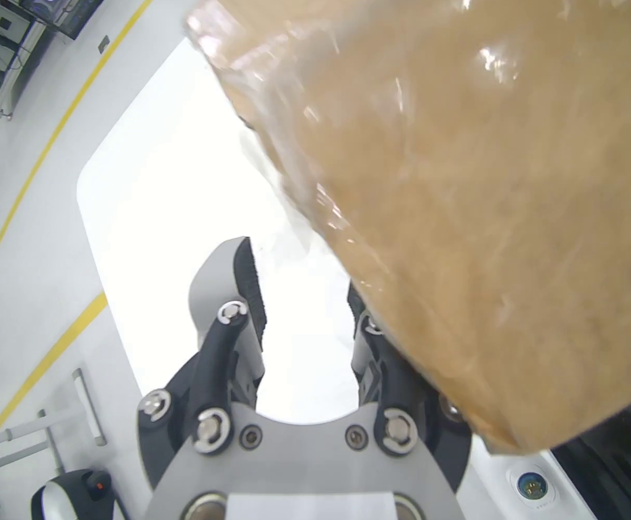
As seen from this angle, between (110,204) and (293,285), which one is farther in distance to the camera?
(110,204)

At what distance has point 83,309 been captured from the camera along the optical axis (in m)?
1.38

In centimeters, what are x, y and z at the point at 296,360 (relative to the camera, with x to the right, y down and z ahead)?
(-2.2, 11.5, 28.3)

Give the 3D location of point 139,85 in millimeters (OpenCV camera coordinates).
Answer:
(-1005, -1001, 1322)

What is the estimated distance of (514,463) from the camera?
0.41 metres

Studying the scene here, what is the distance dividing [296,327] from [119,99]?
189.8cm

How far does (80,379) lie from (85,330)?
0.30m

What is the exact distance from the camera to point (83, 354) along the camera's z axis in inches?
53.57

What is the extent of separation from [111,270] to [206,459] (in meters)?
0.48

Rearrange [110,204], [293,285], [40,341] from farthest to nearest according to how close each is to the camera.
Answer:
[40,341] > [110,204] > [293,285]

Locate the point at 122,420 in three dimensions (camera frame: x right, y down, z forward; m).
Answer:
(-1.026, 0.855, 1.223)

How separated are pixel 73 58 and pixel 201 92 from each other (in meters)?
2.44

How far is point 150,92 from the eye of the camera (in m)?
0.39

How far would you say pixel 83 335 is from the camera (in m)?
1.37

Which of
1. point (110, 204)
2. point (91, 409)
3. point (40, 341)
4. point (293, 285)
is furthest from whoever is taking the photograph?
point (40, 341)

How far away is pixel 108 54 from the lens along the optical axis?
1461mm

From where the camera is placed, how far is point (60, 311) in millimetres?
1467

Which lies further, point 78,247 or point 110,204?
point 78,247

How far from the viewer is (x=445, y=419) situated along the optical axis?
6.8cm

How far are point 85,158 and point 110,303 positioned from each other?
5.561 feet

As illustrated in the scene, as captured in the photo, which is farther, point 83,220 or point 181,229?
point 83,220

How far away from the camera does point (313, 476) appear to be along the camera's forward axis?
2.12 inches
